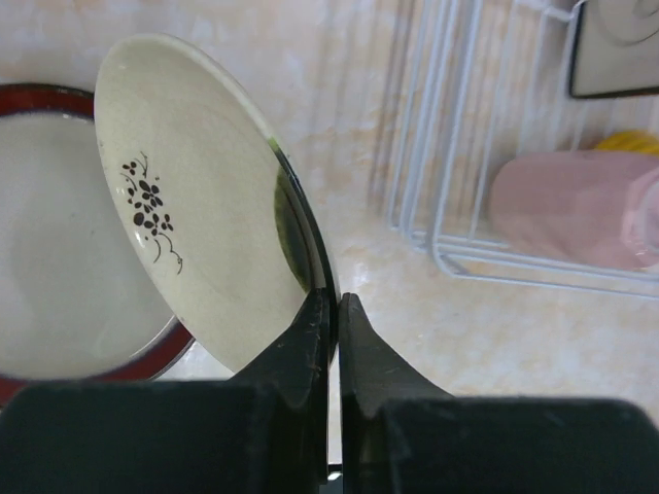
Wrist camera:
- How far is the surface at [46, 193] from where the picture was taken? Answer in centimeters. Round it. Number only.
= 29
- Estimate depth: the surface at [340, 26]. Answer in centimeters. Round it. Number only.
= 33
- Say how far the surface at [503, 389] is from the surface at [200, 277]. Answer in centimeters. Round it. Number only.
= 33
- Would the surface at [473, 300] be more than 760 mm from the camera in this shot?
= no
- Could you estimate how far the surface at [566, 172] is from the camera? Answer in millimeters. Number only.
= 296
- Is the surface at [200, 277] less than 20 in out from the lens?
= yes
